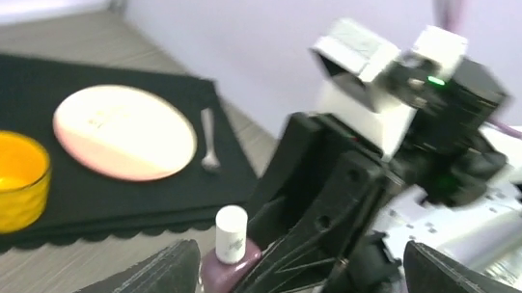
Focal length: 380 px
If a waterline drawn on the image rose steadily from its bottom edge, which of the yellow cup or the white cap at (233, 218) would it reach last?
(A) the yellow cup
(B) the white cap
A

Which fits the blank to make this true, farther from or closer to: 'the white cap at (233, 218) is ___ the camera than the yellow cup'?
(A) closer to
(B) farther from
A

Would it be false to say the white cap at (233, 218) is to the left of the yellow cup from the camera's view?
(A) no
(B) yes
B

If the image were flipped top-to-bottom, would the white cap at (233, 218) lie to the left or right of the yellow cup?
(A) right
(B) left
A

Suppose you skip the white cap at (233, 218) except when it is nearer the camera than the yellow cup. Do you skip the white cap at (233, 218)?
(A) yes
(B) no
B

